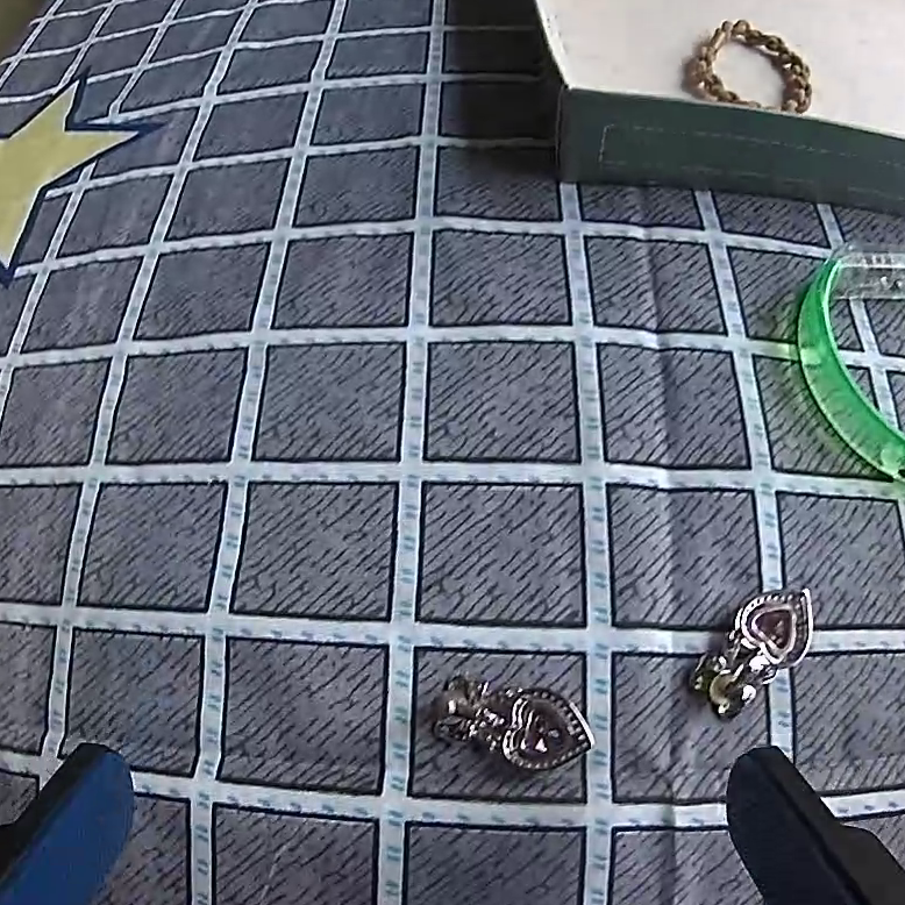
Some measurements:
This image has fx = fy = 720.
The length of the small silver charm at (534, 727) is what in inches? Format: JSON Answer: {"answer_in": 1.3}
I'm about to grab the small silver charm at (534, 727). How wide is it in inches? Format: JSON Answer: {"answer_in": 0.6}
